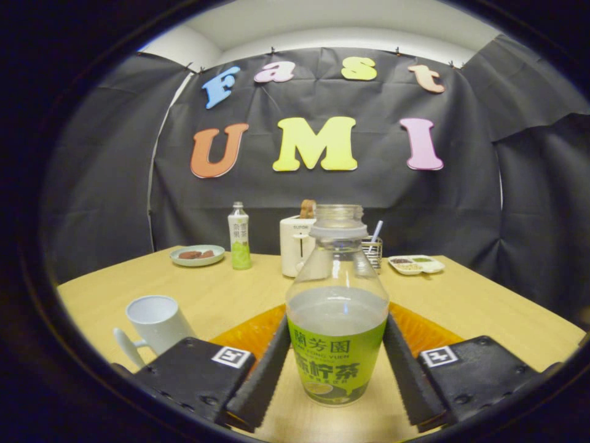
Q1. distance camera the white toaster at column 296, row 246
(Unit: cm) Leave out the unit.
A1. 47.0

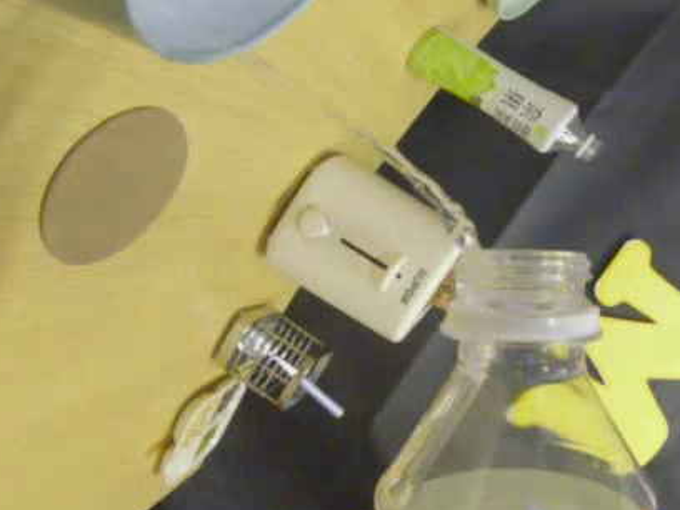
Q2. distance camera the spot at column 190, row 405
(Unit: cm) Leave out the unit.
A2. 67.2

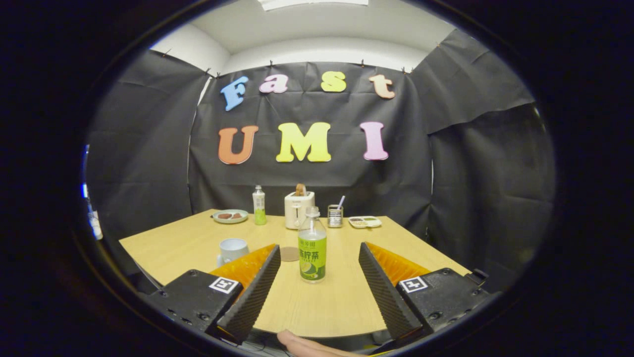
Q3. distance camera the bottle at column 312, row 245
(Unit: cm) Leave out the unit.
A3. 29.7

